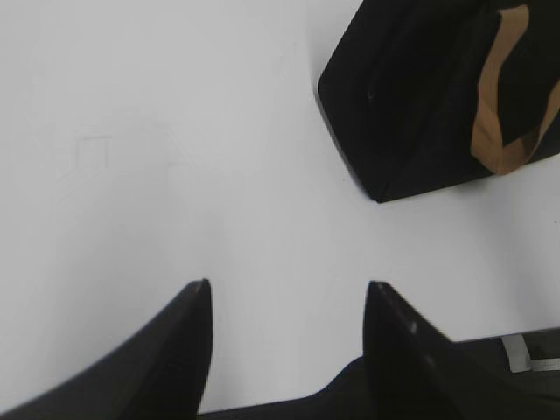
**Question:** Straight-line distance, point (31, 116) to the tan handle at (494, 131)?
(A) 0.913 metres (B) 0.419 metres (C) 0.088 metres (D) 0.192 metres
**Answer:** B

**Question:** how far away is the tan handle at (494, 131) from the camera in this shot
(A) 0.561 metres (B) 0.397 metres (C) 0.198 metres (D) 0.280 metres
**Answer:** B

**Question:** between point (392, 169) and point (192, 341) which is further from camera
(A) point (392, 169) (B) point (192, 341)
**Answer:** A

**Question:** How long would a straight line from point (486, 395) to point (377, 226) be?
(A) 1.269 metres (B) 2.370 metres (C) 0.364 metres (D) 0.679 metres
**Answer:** C

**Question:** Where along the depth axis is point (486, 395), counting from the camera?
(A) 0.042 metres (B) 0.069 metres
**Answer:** B

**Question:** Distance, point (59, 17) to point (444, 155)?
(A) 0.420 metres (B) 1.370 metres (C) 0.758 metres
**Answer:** A

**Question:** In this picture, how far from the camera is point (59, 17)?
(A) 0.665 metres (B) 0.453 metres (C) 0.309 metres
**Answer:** B

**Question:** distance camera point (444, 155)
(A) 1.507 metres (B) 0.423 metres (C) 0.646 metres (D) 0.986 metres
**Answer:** B

